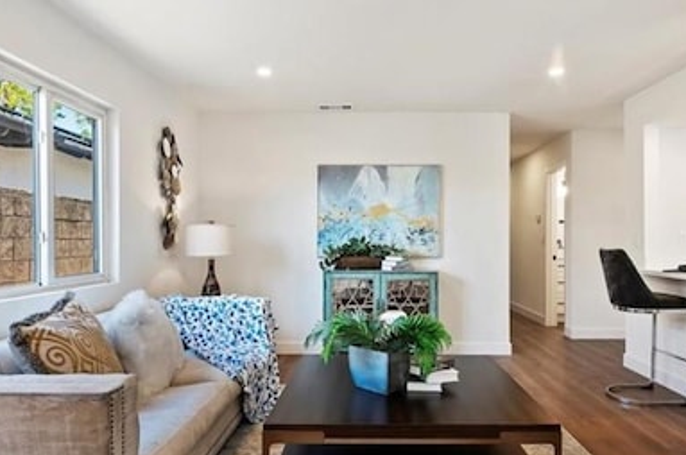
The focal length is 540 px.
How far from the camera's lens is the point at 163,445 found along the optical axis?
6.48ft

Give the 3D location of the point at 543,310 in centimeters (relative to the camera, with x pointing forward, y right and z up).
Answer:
(718, 274, -114)

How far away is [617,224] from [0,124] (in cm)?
603

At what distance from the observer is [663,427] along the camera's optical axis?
126 inches

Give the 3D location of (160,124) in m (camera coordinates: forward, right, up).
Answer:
(4.58, -1.51, 0.85)

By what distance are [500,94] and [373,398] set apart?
332cm

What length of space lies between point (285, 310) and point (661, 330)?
3.39m

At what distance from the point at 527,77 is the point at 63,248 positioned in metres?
3.55

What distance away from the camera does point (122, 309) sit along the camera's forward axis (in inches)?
110

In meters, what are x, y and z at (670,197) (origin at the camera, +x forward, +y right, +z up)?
(4.65, 2.90, 0.26)

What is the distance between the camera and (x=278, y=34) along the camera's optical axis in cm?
347

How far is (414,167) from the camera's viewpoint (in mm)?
5440

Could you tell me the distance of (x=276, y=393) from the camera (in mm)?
3466

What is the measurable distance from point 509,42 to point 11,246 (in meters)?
3.17

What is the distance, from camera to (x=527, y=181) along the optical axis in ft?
26.2

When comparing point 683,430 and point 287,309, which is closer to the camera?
point 683,430

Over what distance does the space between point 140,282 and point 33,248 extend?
3.75 ft

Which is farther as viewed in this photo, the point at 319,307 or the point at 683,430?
the point at 319,307

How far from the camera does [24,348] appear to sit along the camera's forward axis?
2.06m

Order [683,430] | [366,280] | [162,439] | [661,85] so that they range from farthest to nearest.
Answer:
[366,280] → [661,85] → [683,430] → [162,439]

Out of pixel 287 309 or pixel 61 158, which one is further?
pixel 287 309

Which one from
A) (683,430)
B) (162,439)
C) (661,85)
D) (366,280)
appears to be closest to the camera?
(162,439)

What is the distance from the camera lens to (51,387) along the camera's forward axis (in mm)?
1584
